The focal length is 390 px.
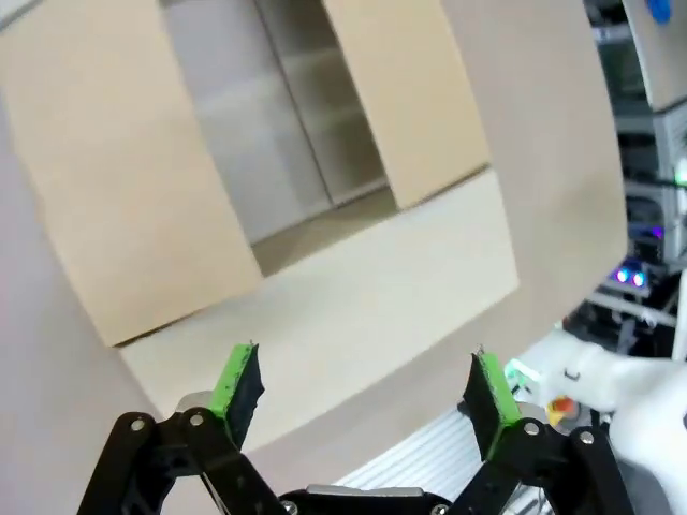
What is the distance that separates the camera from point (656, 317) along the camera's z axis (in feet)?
4.21

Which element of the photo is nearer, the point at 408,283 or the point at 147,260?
the point at 147,260

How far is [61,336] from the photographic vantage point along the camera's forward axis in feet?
0.99

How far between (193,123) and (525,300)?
0.51 metres

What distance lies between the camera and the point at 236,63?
0.32 m

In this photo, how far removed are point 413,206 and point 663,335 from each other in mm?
1923

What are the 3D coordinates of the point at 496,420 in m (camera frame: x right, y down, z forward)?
(0.044, 0.045, 0.101)

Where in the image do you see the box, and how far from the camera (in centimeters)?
(140,182), 21.6 centimeters

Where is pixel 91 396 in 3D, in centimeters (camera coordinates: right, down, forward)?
(-25.7, 13.6, 32.3)

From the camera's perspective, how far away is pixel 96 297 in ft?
0.72

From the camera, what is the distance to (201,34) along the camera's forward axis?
0.995 ft

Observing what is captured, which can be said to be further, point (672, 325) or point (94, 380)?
point (672, 325)

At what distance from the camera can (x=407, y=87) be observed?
0.27 metres

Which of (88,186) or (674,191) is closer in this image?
(88,186)

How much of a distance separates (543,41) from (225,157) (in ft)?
1.65

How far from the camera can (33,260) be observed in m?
0.28

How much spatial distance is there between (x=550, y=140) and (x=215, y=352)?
1.751ft

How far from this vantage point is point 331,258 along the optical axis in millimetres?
286
